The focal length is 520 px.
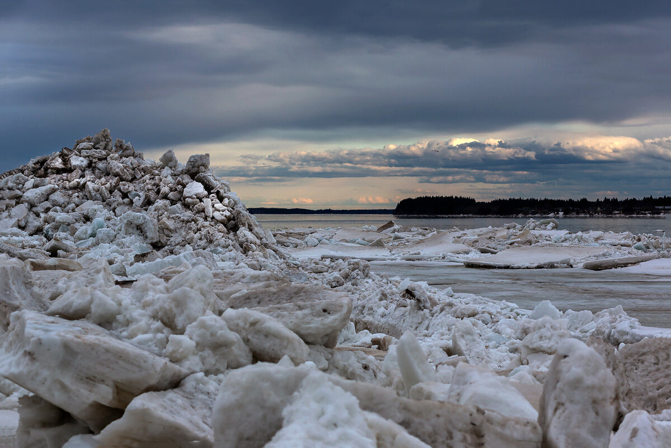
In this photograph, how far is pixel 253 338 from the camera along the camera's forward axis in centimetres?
220

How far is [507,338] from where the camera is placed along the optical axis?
403 cm

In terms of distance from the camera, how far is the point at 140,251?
24.8 feet

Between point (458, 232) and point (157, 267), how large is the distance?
1510 centimetres

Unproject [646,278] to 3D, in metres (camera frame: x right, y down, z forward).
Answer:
(5.21, 0.92, 8.70)

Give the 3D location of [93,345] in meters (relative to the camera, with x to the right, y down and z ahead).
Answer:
(-0.80, 0.40, 1.71)

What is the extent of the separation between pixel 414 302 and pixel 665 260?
763 centimetres

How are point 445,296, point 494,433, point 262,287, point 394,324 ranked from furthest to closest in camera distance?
point 445,296 → point 394,324 → point 262,287 → point 494,433

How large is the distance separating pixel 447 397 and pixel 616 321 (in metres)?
3.31

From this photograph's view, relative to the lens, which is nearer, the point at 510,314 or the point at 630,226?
the point at 510,314

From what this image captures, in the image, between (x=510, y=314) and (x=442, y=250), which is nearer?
(x=510, y=314)

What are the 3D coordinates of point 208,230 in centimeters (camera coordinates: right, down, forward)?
(-203, 11, 830)

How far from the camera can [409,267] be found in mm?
10938

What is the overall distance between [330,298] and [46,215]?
8329mm

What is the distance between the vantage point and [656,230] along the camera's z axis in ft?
77.6

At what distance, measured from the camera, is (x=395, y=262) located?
11.8m

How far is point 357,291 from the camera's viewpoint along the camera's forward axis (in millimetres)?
6391

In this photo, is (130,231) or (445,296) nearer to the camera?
(445,296)

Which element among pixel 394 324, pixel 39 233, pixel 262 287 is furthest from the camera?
pixel 39 233

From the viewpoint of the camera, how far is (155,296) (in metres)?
2.25

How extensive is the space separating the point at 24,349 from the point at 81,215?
8.12m

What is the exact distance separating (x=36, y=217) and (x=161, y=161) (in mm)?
2500

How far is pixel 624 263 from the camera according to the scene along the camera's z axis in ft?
33.6
